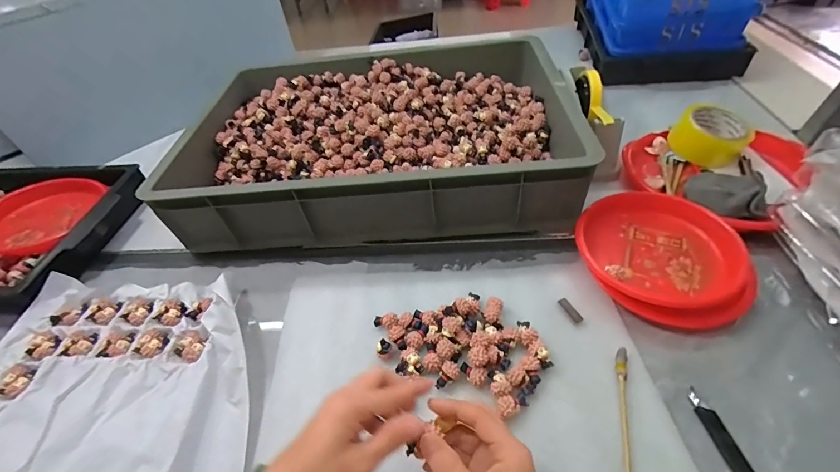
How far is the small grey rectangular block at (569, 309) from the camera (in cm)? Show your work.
Edges: (560, 298), (580, 322)
True size ≈ 3.7 cm
Apparent size = √((580 − 560)² + (322 − 298)²) = 31 px
Focal length ≈ 380 px
Distance = focal length × true size ÷ apparent size = 380 × 3.7 ÷ 31 = 45.4 cm
